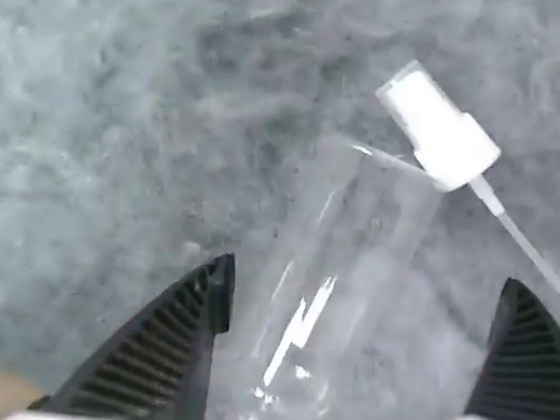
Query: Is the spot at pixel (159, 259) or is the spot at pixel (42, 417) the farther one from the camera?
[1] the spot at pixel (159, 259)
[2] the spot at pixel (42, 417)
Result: 1
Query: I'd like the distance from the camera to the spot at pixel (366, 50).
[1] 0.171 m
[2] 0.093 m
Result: 1
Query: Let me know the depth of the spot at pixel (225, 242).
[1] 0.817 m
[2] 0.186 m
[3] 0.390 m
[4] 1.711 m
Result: 2
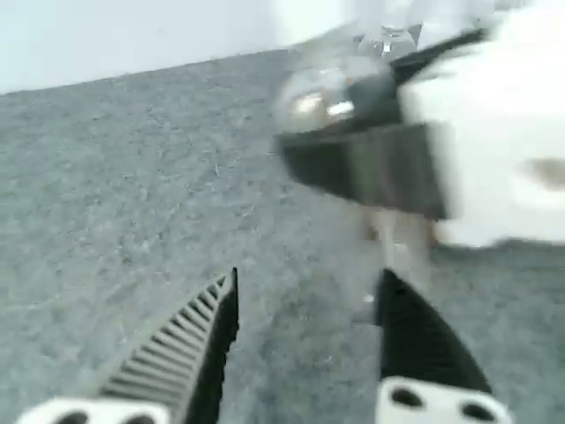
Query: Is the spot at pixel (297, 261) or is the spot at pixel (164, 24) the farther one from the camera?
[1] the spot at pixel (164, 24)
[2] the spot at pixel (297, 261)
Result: 1
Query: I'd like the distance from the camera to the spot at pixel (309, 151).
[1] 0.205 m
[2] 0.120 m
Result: 2
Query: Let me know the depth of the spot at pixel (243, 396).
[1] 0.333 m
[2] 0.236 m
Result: 2
